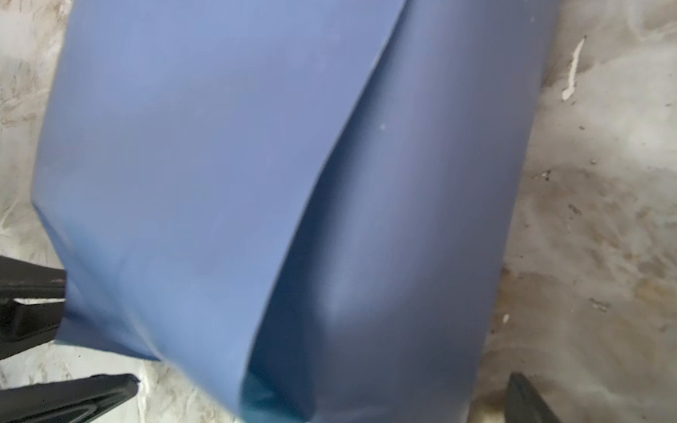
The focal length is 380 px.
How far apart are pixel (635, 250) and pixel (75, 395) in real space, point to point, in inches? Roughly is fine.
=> approx. 8 in
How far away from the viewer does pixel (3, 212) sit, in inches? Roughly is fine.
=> approx. 15 in
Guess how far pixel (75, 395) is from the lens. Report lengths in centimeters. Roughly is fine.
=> approx. 17 cm
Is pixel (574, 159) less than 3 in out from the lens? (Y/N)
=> N
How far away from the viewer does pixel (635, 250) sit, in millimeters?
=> approx. 97 mm
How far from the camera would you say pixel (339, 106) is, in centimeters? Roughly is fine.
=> approx. 6 cm
